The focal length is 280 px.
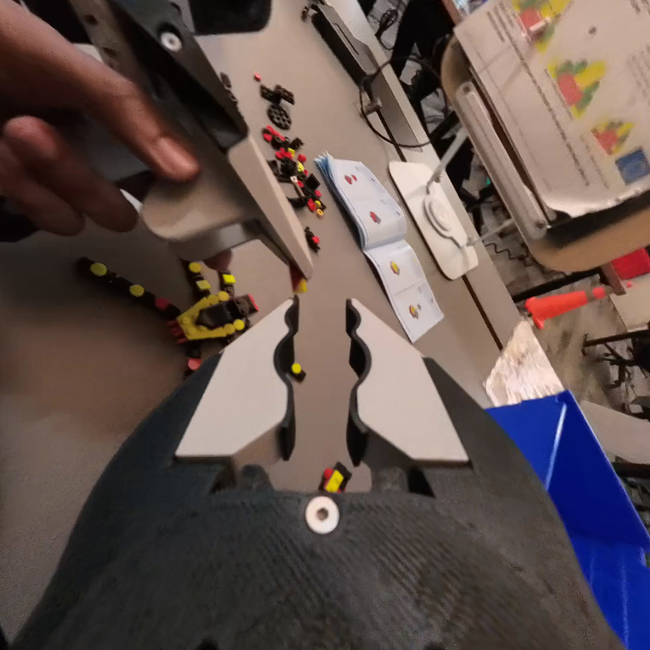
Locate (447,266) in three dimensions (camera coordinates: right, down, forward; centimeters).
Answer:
(20.7, -9.9, 46.6)

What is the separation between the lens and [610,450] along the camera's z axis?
190.9 centimetres

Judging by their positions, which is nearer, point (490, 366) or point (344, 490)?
point (344, 490)

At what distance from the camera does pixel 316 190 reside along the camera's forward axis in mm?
333

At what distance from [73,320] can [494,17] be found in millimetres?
524

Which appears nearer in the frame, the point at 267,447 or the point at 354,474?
the point at 267,447

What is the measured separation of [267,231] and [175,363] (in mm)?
112

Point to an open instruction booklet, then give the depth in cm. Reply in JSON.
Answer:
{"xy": [379, 238], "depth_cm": 36.4}

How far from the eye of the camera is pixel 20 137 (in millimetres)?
99

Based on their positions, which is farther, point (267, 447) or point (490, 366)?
point (490, 366)

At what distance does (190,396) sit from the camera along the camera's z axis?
0.078 m

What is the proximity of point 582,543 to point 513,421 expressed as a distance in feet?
0.647

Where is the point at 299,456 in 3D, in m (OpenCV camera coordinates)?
(-0.021, 0.104, 0.219)

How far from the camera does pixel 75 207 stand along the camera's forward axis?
0.126m

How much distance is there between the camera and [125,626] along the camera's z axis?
0.038 meters

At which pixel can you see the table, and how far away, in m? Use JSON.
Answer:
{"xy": [333, 227], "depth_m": 0.333}

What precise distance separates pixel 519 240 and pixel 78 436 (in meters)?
4.082

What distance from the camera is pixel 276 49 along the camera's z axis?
0.379 meters

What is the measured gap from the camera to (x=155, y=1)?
0.318ft
